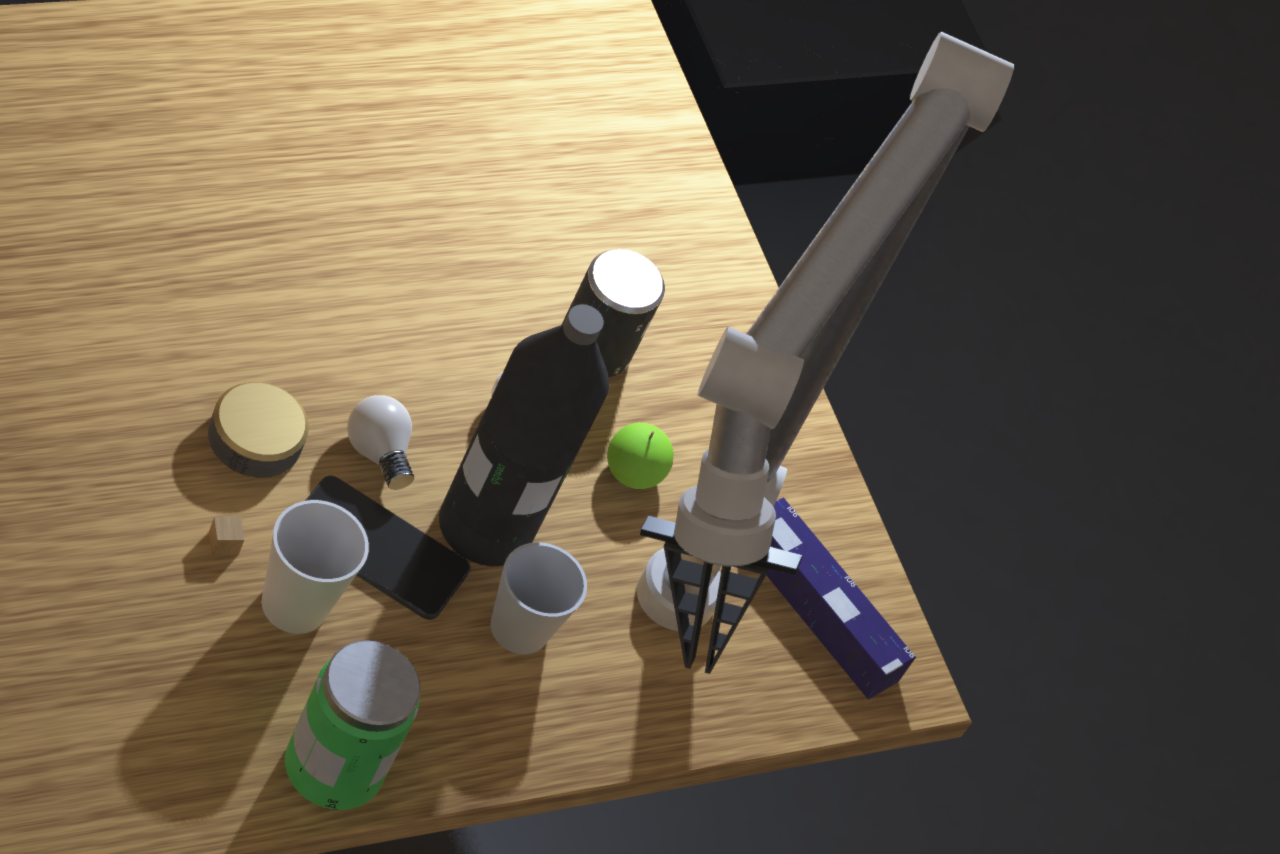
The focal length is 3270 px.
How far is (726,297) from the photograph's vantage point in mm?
3176

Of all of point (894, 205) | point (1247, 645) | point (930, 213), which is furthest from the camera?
point (930, 213)

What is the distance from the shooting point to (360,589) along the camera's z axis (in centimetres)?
285.0

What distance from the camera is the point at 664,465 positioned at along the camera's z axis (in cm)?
297.4

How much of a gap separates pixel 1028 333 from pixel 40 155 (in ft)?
6.182

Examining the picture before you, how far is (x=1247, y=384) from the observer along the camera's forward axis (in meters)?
4.621

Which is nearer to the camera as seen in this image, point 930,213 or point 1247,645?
point 1247,645

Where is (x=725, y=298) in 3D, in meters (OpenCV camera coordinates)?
(0.083, -0.125, 3.175)

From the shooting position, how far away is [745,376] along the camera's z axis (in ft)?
7.770

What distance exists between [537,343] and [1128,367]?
1.997 meters

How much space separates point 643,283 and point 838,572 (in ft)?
1.050

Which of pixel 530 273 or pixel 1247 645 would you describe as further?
pixel 1247 645

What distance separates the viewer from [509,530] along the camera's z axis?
2.861 meters

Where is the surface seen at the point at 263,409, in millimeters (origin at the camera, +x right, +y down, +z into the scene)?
(-332, -15, 2886)

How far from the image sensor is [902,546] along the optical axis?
426.0cm

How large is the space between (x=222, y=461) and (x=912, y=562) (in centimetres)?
155.8

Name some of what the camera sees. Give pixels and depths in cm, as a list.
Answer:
- box [837,608]: 294.0 cm
- can [258,429]: 287.1 cm

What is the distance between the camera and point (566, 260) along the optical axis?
3141 millimetres
